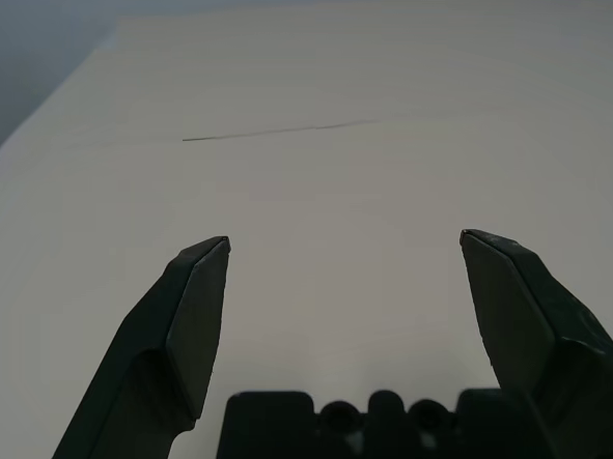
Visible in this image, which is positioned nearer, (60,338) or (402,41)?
(60,338)

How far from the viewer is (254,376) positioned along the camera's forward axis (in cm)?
20.6

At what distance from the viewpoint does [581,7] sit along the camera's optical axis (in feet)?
2.228

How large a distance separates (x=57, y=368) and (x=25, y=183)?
222mm

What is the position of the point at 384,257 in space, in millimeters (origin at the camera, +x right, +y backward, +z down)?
(52, -269, 18)

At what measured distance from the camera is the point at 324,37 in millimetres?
665

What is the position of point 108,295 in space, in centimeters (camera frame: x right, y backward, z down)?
(-12.2, -25.4, 4.1)

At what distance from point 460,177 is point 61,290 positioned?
0.304 metres

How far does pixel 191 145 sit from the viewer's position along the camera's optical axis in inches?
15.94

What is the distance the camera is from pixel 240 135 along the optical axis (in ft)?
1.374

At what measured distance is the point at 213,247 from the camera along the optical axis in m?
0.115

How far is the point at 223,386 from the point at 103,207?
19.9 cm

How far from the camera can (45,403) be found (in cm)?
19.9

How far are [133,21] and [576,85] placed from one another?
2.524 feet

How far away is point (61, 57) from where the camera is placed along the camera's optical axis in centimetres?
85.5

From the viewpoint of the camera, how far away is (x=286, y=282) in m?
0.256

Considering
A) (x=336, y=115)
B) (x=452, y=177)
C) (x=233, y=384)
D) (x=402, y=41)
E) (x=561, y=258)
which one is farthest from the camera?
(x=402, y=41)

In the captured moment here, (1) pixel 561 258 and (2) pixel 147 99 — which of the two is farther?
(2) pixel 147 99

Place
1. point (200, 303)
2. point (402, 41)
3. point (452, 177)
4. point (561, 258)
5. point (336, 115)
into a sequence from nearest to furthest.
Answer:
1. point (200, 303)
2. point (561, 258)
3. point (452, 177)
4. point (336, 115)
5. point (402, 41)

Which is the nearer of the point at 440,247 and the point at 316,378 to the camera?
the point at 316,378

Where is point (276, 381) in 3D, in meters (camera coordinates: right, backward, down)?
(-0.015, -0.203, 0.076)

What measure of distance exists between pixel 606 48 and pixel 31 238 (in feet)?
2.310

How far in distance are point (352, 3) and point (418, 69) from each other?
1.148 feet
